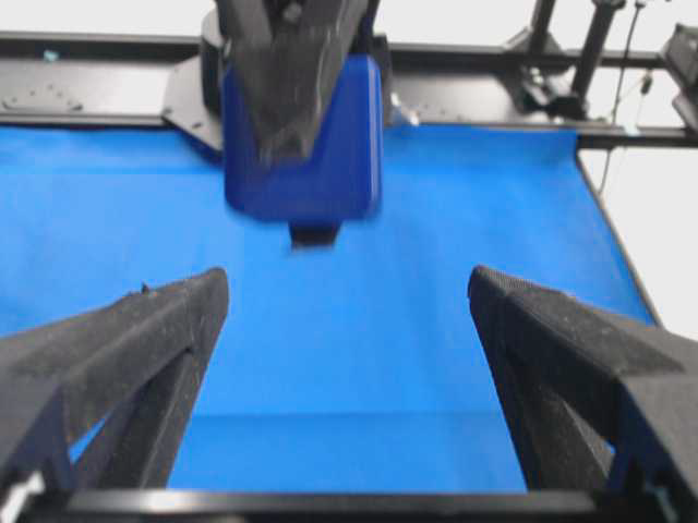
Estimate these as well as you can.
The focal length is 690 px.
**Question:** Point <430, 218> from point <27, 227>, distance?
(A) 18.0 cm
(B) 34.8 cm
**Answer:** B

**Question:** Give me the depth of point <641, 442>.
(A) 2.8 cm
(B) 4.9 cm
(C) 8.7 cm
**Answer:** C

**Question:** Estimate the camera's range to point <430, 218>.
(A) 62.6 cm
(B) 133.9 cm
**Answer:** A

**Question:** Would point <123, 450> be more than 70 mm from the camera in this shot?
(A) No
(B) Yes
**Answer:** B

